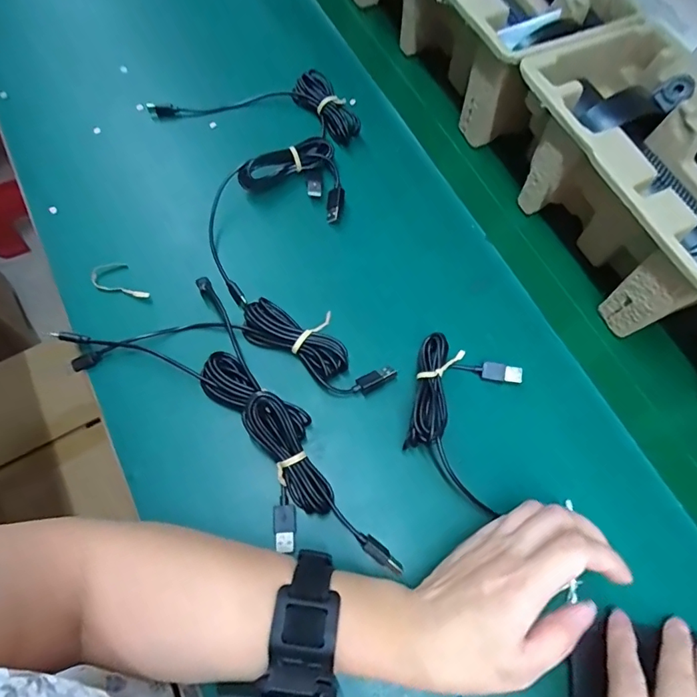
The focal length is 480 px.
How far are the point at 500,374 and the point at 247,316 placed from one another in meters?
0.202

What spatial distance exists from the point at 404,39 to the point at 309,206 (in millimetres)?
235

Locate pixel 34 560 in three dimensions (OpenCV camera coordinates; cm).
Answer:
(-15.6, 10.6, 23.7)

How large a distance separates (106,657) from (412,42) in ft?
1.930

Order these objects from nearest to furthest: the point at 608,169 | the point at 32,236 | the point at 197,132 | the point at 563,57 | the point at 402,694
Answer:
1. the point at 402,694
2. the point at 608,169
3. the point at 563,57
4. the point at 197,132
5. the point at 32,236

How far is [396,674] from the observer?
0.248 meters

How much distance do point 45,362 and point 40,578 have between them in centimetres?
75.4

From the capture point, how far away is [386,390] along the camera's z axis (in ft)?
1.205

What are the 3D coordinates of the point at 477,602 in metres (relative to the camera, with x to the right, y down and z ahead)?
(0.068, 0.134, 0.251)

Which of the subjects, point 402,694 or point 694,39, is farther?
point 694,39

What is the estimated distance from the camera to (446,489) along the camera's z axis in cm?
34.2

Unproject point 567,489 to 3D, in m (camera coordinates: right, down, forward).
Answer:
(0.163, 0.105, 0.355)

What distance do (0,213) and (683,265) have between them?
1.379 metres

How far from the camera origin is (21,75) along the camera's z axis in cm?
46.0

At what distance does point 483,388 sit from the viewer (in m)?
0.370

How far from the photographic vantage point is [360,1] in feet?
1.810

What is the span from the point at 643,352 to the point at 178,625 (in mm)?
428

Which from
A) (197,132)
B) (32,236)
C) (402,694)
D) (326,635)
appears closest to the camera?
(326,635)

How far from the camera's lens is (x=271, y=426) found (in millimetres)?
322

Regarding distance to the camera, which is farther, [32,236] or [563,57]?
[32,236]

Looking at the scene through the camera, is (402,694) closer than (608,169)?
Yes

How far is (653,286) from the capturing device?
0.347m

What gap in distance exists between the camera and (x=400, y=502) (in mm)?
340
